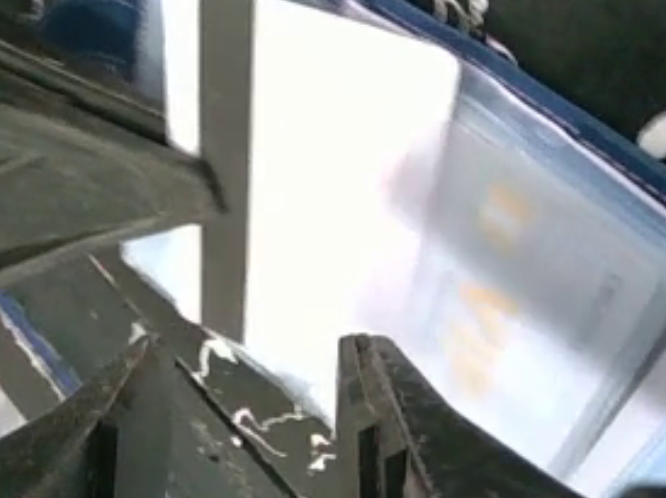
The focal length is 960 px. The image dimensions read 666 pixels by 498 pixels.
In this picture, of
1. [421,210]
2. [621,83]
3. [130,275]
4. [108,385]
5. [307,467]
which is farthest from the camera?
[130,275]

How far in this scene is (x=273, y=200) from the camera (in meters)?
0.183

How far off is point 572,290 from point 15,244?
112 millimetres

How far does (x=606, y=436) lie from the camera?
0.160 metres

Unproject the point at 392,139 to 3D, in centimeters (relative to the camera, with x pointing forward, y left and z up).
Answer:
(16.3, -1.0, 1.9)

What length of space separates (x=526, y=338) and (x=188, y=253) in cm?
7.5

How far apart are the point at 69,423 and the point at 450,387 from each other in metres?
0.095

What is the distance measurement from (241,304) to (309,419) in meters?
0.052

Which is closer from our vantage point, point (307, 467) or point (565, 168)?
point (565, 168)

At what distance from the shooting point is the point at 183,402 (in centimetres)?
29.5

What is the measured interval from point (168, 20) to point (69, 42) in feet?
0.288

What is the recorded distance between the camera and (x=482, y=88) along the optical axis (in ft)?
0.510

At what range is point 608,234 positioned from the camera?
145 millimetres

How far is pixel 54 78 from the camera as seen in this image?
0.183 metres

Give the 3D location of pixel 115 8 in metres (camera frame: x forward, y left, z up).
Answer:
(0.229, 0.053, 0.058)

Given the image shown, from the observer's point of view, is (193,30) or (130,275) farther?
(130,275)

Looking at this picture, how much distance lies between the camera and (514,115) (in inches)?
5.99

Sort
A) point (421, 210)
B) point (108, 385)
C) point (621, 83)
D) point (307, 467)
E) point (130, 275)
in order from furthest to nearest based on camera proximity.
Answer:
point (130, 275), point (307, 467), point (421, 210), point (621, 83), point (108, 385)

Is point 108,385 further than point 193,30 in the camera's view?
No

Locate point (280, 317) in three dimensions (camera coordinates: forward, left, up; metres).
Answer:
(0.198, 0.011, -0.014)

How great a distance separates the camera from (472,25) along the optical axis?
16.0cm

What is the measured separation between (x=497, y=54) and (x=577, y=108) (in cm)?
1.6

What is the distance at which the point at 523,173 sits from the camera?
151 mm
